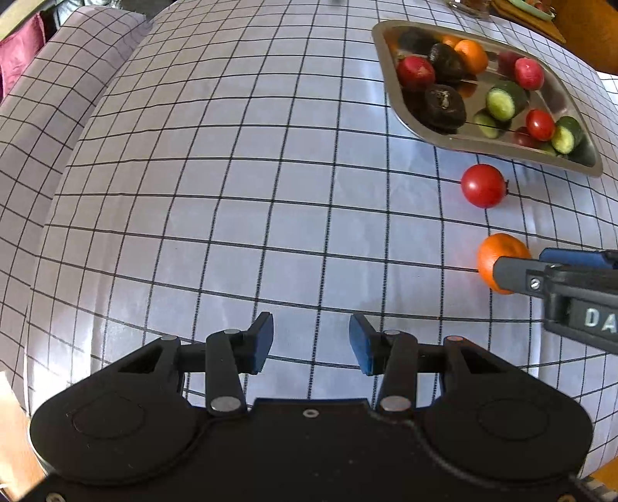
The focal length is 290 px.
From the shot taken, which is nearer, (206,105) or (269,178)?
(269,178)

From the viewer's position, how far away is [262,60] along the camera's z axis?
0.829 ft

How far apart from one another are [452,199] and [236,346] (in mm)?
185

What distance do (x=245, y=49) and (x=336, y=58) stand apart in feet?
0.345

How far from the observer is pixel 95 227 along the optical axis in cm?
20.6

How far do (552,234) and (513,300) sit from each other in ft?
0.268

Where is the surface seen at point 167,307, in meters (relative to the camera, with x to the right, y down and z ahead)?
(-0.104, 0.039, 0.185)

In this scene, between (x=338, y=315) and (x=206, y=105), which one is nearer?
(x=338, y=315)

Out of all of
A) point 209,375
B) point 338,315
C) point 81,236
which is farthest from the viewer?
point 81,236

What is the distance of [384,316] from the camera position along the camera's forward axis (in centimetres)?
18.0

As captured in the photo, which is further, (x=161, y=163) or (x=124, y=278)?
(x=161, y=163)

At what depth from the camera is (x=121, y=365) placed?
6.8cm

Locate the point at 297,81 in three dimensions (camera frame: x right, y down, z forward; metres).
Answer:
(-0.014, -0.162, 0.239)

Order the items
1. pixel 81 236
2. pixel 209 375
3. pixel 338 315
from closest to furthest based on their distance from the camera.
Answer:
1. pixel 209 375
2. pixel 338 315
3. pixel 81 236

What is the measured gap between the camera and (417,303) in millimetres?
181

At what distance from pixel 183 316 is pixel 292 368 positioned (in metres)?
0.083

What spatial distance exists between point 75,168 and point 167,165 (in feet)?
0.454

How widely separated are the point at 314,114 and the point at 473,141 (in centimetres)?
13.1

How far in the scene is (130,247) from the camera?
0.199 metres

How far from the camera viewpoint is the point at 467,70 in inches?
9.02

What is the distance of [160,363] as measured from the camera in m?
0.072

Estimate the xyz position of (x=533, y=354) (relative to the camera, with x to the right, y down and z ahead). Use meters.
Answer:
(0.171, 0.079, 0.164)

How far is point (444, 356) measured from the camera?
3.35 inches
